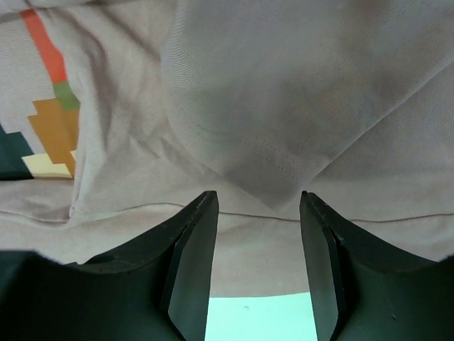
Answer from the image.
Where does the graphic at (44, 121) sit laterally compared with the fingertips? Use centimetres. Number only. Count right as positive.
-10.1
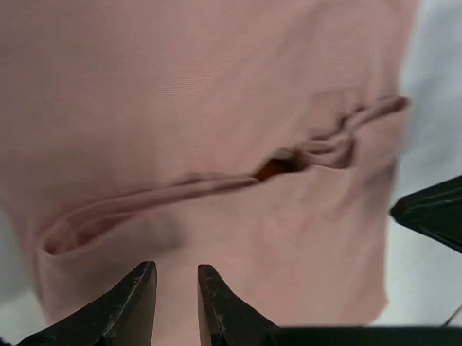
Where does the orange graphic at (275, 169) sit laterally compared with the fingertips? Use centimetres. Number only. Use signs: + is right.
5.3
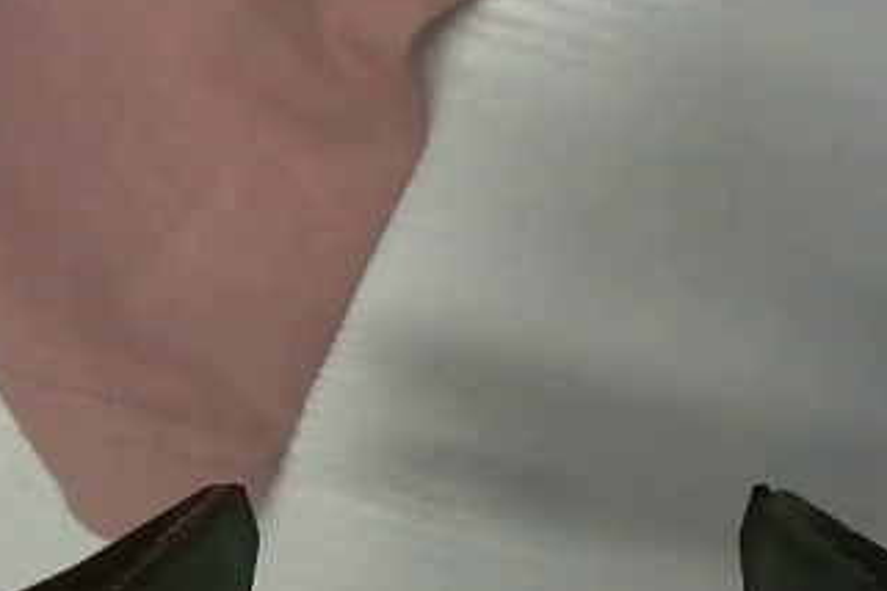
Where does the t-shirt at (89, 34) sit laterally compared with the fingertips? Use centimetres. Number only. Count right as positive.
-6.7
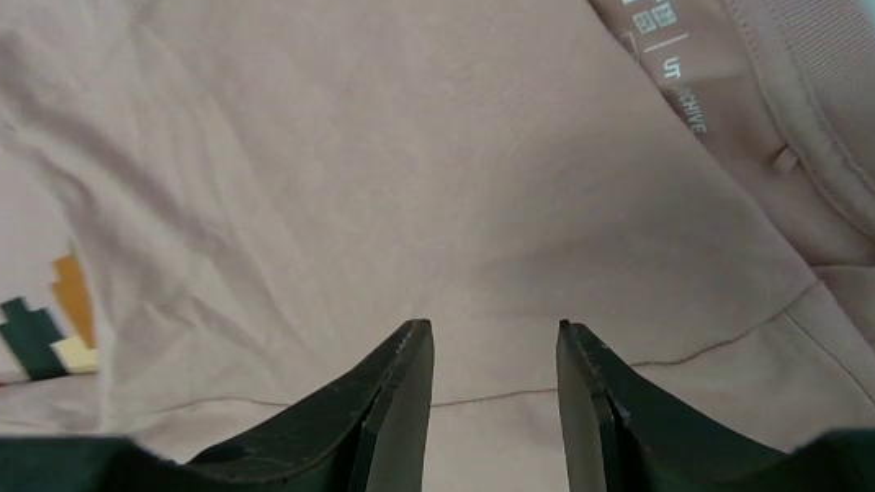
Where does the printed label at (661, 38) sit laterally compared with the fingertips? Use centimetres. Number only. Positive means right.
4.2
